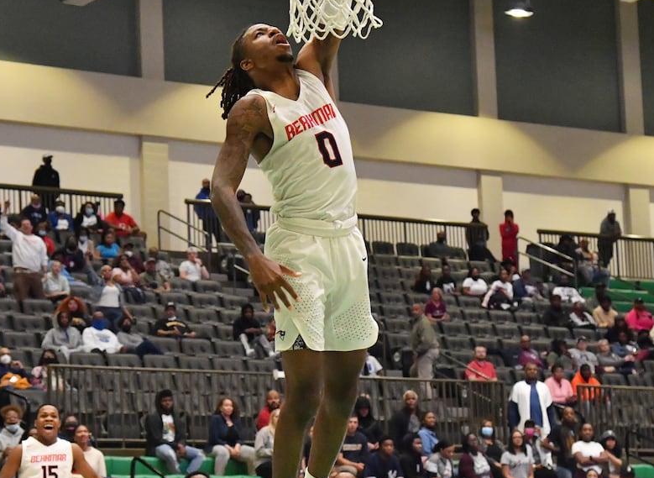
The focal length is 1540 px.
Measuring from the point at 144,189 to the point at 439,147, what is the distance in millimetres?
6504

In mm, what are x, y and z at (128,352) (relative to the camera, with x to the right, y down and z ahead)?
(-2532, 1442, 19512)

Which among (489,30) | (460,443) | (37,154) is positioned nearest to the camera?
(460,443)

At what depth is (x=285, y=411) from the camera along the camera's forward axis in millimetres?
5800

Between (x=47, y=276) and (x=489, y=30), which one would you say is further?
(x=489, y=30)

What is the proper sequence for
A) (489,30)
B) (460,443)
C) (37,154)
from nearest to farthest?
(460,443) < (37,154) < (489,30)

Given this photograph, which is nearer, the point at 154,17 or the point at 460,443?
the point at 460,443

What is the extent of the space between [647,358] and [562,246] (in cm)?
547

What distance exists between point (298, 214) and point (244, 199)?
19745 mm

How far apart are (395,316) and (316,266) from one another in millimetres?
18020

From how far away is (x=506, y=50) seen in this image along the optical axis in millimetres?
32464

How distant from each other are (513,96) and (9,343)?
1598 centimetres

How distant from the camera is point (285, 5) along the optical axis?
1194 inches

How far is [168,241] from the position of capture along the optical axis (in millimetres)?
27889

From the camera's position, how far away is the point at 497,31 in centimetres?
3237

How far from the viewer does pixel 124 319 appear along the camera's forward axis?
796 inches

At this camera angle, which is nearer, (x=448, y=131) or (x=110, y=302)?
(x=110, y=302)

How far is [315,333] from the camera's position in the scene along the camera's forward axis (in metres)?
5.66

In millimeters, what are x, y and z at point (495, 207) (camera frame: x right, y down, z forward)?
(3458, -636, 31681)

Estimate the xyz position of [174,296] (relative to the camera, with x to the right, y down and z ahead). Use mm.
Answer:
(-2222, 830, 22328)

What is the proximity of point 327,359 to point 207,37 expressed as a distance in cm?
2378

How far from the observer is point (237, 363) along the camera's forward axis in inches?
789

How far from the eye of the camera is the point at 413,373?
21058 millimetres
